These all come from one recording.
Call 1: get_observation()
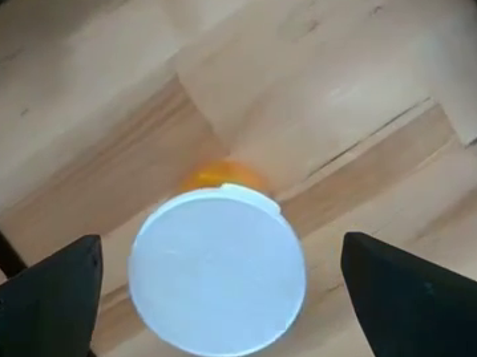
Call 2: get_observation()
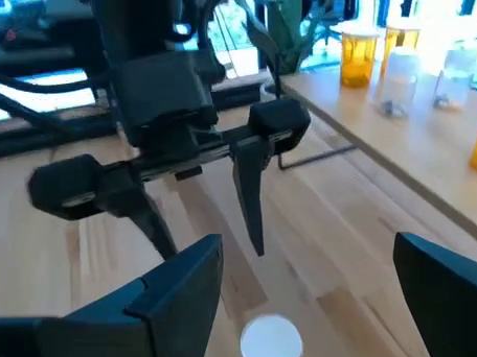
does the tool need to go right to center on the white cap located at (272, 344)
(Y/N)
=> N
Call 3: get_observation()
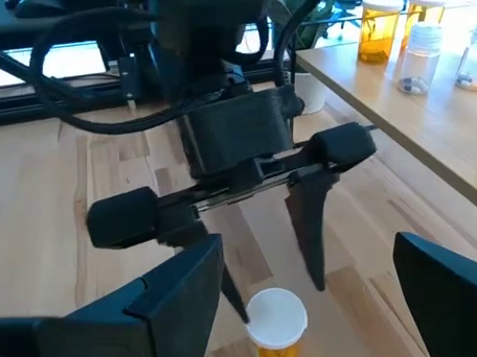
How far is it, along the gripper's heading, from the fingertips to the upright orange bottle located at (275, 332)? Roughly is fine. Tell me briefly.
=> Approximately 9 centimeters.
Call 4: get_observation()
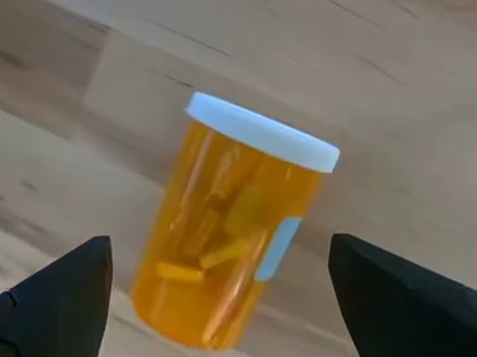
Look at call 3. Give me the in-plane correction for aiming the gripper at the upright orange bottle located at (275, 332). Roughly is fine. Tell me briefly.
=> Shift 1 centimeter left and 12 centimeters down.
